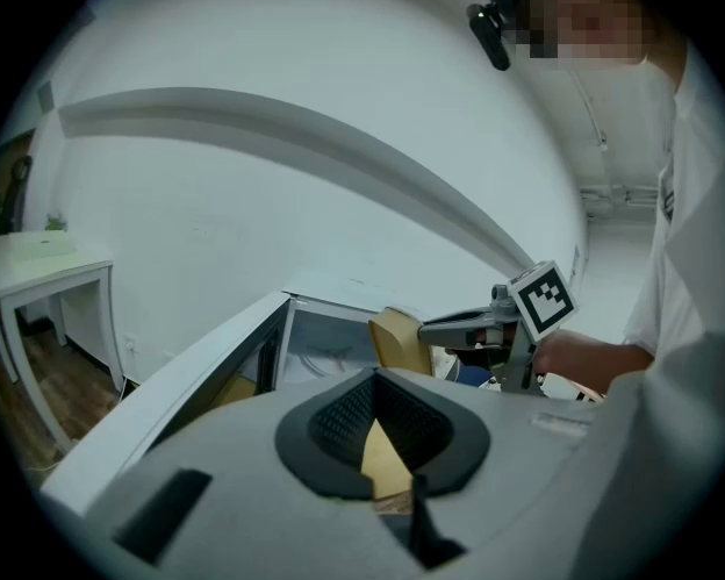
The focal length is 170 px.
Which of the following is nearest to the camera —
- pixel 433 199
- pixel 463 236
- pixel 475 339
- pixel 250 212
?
pixel 475 339

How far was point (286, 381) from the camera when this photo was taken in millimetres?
361

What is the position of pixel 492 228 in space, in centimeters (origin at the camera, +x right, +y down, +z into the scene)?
(72.0, -34.2, 80.7)

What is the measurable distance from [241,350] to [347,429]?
4.89 inches

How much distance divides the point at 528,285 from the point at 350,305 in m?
0.29

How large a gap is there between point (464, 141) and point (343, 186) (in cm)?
59.3

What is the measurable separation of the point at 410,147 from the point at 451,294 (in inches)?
30.27

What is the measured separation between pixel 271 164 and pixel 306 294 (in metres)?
0.59

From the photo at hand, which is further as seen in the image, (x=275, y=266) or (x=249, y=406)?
(x=275, y=266)

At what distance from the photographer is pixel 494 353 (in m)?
0.19

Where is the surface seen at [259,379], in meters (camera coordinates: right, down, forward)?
(-0.188, 0.164, 0.277)

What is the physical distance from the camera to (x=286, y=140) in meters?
0.53

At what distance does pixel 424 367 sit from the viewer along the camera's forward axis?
9.82 inches

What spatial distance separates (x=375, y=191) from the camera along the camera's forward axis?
683mm

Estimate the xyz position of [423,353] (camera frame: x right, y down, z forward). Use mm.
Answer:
(90, 96, 244)

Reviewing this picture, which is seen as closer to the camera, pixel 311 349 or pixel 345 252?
pixel 311 349

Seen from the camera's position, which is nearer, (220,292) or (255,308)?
(255,308)

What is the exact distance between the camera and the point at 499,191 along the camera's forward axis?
27.05 inches

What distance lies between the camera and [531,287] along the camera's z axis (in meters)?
0.14

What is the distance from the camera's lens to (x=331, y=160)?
23.81 inches

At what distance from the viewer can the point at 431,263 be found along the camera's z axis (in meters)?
0.85

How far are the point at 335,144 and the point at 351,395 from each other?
32.34 inches

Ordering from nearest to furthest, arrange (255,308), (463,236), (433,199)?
(255,308)
(433,199)
(463,236)
